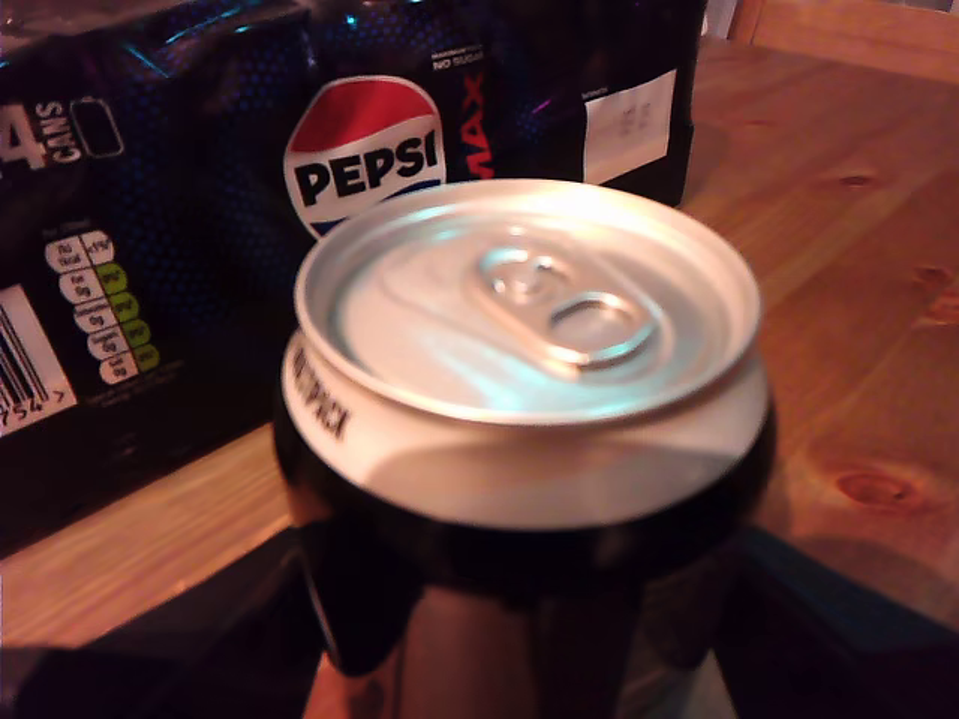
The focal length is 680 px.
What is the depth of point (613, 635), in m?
0.070
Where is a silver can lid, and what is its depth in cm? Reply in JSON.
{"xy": [528, 303], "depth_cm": 7.6}
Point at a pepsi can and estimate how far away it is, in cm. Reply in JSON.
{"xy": [528, 427], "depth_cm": 6.1}
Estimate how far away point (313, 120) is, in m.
0.194
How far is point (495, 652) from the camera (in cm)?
6.9
